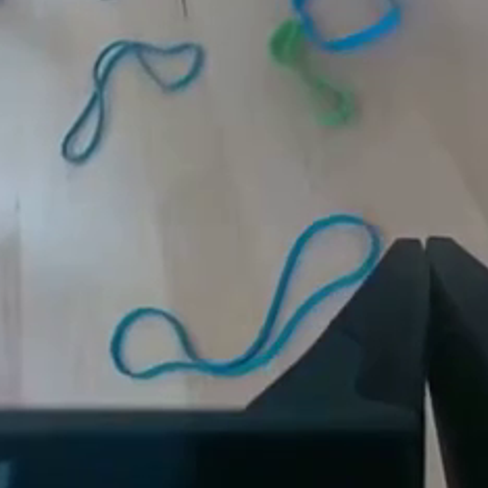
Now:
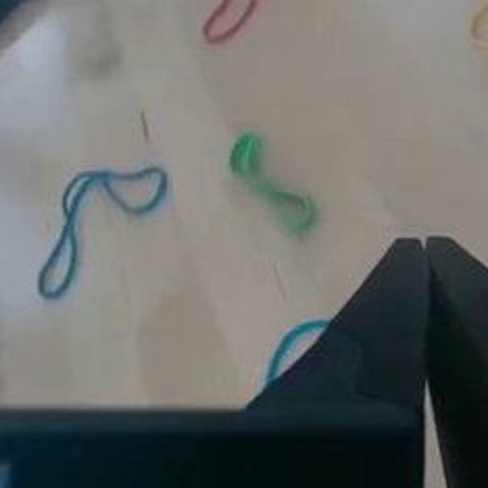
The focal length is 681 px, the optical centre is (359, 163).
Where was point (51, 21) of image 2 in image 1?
out of view
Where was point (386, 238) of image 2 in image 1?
[426, 143]
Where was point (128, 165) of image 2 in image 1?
[164, 39]
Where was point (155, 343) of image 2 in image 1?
[177, 218]
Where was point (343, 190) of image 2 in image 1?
[386, 90]
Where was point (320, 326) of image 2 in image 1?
[346, 222]
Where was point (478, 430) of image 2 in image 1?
on the gripper
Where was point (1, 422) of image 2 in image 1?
on the gripper
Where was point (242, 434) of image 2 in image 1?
on the gripper
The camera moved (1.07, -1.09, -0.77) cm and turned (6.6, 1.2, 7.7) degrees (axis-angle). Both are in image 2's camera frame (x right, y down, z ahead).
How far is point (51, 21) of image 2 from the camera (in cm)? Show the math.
Same point in image 1: out of view, so can't triangulate
Estimated depth ≈ 56.4 cm
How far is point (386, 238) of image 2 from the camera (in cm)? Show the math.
Same point in image 1: (426, 143)
Lens distortion: small
Without the rotation = (426, 143) rotated by (-6.6, -1.2, -7.7) degrees = (414, 213)
Shift in x = 414 - 386 = 28 px
Pixels from centre = 414 - 359 = 55 px
Depth = (focal length * move right - pixels from centre * move ahead) / shift = (681 * 1.07 - 55 * (-0.77)) / 28 = (728.67 - (-42.35)) / 28 = 771.02 / 28 = 27.5 cm
